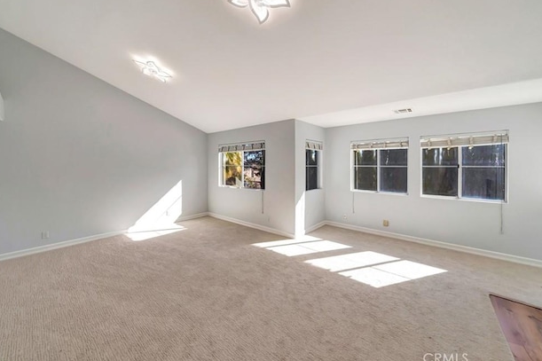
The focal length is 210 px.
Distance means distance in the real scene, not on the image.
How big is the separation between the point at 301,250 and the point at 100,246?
3.76 m

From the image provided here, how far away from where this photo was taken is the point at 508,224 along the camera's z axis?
11.2 ft

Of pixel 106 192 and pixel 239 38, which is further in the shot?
pixel 106 192

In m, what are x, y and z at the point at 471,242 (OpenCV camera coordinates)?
(3.46, 1.07, 3.70)

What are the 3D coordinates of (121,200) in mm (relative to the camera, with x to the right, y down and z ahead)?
(-3330, 451, 4731)

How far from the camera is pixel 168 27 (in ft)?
8.90

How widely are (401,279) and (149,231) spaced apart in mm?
5017

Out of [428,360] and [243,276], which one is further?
[243,276]

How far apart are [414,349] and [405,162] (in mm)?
3606

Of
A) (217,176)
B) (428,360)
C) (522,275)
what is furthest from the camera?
(217,176)

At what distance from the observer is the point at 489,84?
2653mm

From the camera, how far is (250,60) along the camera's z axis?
2981mm

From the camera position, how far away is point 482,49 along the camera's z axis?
220 cm

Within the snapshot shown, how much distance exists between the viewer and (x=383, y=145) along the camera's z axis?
4649 mm

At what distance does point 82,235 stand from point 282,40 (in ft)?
16.6

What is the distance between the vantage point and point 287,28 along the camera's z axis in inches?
93.5

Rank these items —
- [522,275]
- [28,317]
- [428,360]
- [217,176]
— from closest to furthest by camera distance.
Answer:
[428,360] < [28,317] < [522,275] < [217,176]

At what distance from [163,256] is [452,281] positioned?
13.8 feet

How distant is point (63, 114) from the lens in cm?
396

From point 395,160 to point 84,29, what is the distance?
590 centimetres

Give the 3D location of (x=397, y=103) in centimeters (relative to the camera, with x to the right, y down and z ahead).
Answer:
(204, -125, 341)

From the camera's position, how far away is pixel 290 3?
2.11m

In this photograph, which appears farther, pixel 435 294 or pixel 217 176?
pixel 217 176
